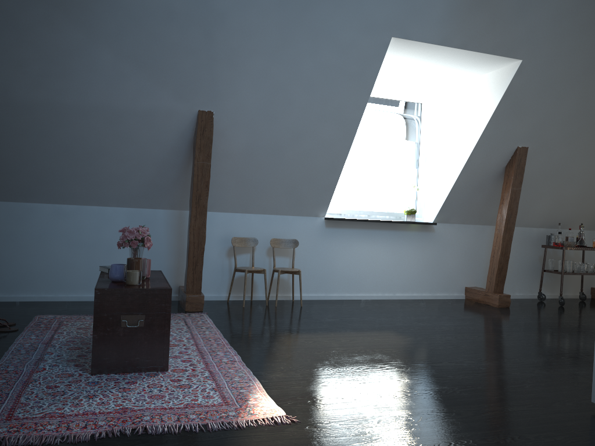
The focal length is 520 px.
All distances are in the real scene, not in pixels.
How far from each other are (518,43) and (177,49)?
3171mm

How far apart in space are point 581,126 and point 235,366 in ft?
16.0

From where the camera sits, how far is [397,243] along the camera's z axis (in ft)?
20.5

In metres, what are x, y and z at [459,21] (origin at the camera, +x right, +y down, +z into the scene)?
(1.46, -1.81, 4.62)

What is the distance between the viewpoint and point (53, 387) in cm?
266

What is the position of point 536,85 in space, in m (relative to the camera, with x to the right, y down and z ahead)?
(2.45, -1.42, 5.29)

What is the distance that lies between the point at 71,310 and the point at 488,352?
3.56 m

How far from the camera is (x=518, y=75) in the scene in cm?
516

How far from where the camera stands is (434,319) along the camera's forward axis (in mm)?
5059

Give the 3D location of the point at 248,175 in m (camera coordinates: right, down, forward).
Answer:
(-0.50, -0.49, 5.30)

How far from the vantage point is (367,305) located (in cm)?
573

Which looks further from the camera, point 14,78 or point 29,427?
point 14,78

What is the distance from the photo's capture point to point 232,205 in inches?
217

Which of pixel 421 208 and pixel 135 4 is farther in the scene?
pixel 421 208

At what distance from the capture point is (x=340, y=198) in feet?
73.1

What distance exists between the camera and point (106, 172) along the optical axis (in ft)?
16.1

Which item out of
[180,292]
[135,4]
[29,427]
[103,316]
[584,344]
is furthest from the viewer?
[180,292]

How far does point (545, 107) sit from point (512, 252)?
6.83 ft

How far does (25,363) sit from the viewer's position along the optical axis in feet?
9.86

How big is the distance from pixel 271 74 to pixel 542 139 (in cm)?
328

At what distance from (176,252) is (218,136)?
136 cm

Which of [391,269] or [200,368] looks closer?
[200,368]

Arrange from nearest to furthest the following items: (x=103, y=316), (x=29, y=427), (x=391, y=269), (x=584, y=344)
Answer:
(x=29, y=427) → (x=103, y=316) → (x=584, y=344) → (x=391, y=269)
